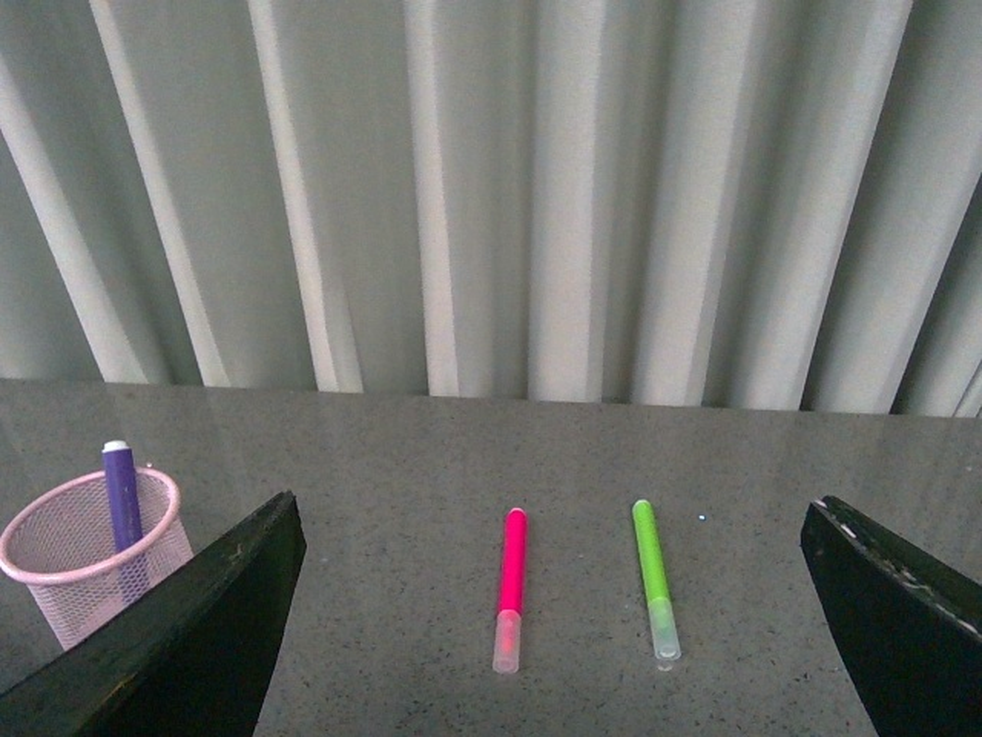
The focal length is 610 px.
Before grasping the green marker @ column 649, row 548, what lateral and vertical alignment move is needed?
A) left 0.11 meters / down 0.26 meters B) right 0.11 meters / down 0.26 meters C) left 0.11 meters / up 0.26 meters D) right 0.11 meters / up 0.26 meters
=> B
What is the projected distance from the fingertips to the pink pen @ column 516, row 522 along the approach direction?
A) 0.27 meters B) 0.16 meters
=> A
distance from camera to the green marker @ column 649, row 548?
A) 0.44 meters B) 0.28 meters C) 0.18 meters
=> A
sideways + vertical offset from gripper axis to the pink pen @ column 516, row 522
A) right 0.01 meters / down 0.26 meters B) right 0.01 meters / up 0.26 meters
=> A
